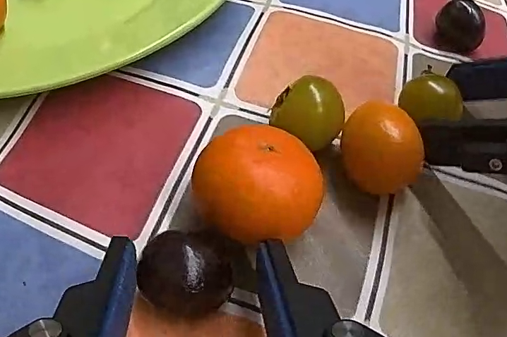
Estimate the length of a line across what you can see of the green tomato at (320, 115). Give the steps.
Physical size: about 2.5 cm
Endpoints: (283, 92), (341, 129)
Apparent size = sqrt((341 - 283)^2 + (129 - 92)^2) = 69 px
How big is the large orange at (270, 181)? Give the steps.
Physical size: about 3.9 cm
Endpoints: (193, 191), (322, 175)
Apparent size = sqrt((322 - 193)^2 + (191 - 175)^2) = 130 px
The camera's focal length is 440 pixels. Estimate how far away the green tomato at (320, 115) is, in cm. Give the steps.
Distance from the camera = focal length * physical size / apparent size = 440 * 2.5 / 69 = 15.9 cm
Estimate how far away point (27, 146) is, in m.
0.171
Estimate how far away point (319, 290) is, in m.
0.094
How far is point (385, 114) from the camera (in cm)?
14.0
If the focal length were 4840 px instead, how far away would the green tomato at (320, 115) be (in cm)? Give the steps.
Distance from the camera = focal length * physical size / apparent size = 4840 * 2.5 / 69 = 175.4 cm
